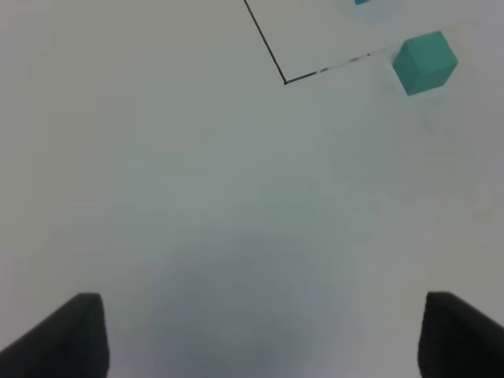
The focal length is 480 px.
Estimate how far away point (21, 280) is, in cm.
40.7
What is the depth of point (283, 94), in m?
0.491
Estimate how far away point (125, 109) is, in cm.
47.3
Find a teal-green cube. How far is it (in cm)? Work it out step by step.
Position in the image: (426, 62)
Endpoints: (412, 39), (437, 86)
Span in the image = sqrt((437 - 412)^2 + (86 - 39)^2) = 53 px
Actual span ≈ 5.6 cm
Depth = focal length * actual span / span in the image = 480 * 5.6 / 53 = 50.7 cm
